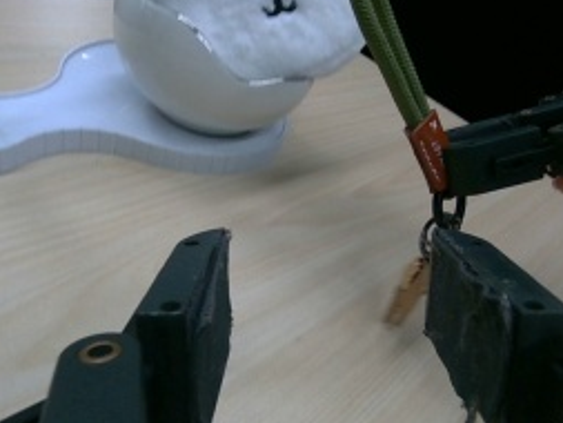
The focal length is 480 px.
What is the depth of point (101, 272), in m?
0.229
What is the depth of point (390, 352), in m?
0.253
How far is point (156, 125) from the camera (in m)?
0.313
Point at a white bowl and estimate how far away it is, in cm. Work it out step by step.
Position in the image: (221, 103)
Edges: (114, 15), (275, 122)
Apparent size = √((275 − 114)² + (122 − 15)²) = 193 px
Actual size ≈ 11.4 cm
Depth = focal length × actual size / apparent size = 480 × 11.4 / 193 = 28.4 cm
